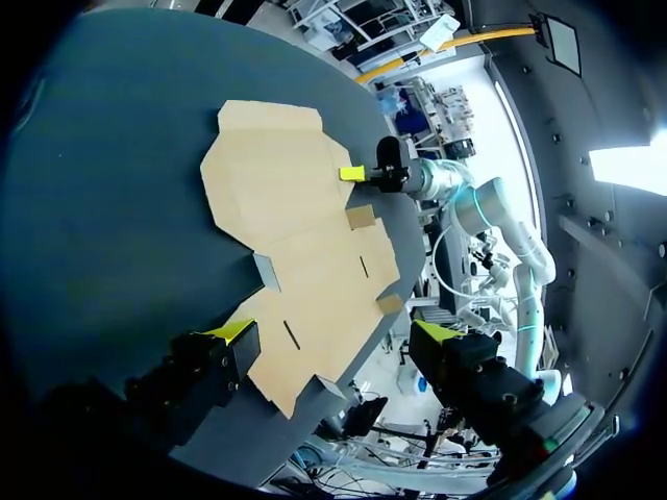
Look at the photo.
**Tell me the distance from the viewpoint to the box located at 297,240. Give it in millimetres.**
276

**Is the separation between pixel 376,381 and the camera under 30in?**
No

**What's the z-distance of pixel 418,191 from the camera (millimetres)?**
428

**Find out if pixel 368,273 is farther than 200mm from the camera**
Yes

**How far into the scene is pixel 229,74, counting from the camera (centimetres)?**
21

